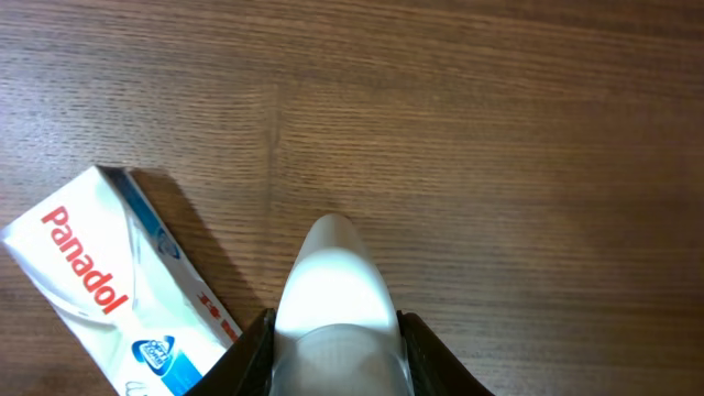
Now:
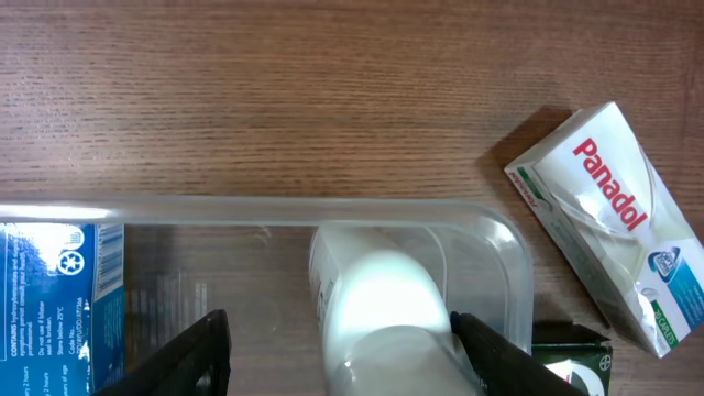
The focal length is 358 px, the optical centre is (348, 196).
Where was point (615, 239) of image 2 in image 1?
[87, 322]
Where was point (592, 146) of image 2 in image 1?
[63, 215]
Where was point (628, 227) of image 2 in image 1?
[104, 309]
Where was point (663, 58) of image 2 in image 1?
[240, 112]
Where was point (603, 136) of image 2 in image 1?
[78, 204]
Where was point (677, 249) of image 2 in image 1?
[170, 338]
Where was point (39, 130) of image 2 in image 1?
out of view
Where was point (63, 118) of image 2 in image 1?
out of view
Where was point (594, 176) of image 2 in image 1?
[62, 249]
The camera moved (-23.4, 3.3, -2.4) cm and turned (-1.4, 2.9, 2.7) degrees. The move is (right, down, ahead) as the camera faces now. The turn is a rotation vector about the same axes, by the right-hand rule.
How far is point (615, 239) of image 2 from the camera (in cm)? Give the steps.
In image 1: (87, 322)
Lens distortion: small
Corrected for the turn = (87, 322) rotated by (1.4, -2.9, -2.7) degrees = (67, 330)
Parallax in x = 67 - 615 = -548 px
Pixels from centre = 67 - 348 = -281 px
Depth = (focal length * move right - pixels from centre * move ahead) / parallax = (358 * (-23.4) - (-281) * (-2.4)) / (-548) = (-8377.2 - 674.4) / (-548) = -9051.6 / (-548) = 16.5 cm
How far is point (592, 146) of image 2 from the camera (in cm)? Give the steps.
In image 1: (63, 215)
Lens distortion: small
Corrected for the turn = (63, 215) rotated by (1.4, -2.9, -2.7) degrees = (34, 221)
Parallax in x = 34 - 592 = -558 px
Pixels from centre = 34 - 348 = -314 px
Depth = (focal length * move right - pixels from centre * move ahead) / parallax = (358 * (-23.4) - (-314) * (-2.4)) / (-558) = (-8377.2 - 753.6) / (-558) = -9130.8 / (-558) = 16.4 cm
